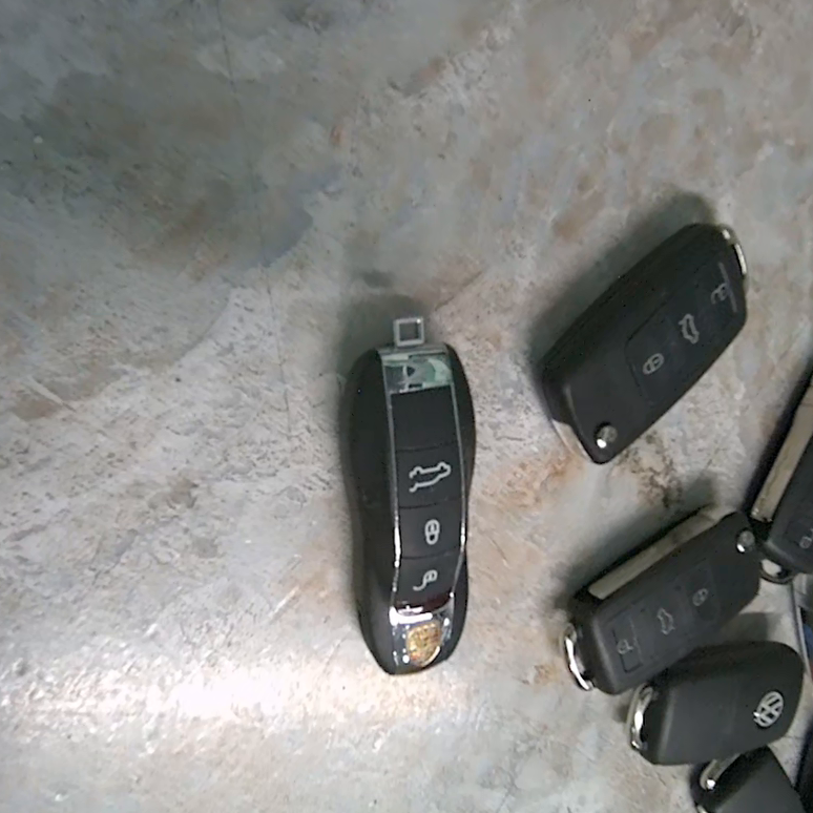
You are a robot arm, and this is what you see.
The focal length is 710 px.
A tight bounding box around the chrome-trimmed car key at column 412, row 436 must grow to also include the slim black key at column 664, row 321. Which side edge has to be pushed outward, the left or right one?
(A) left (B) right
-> B
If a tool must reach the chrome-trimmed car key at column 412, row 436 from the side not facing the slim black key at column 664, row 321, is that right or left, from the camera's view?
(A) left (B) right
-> A
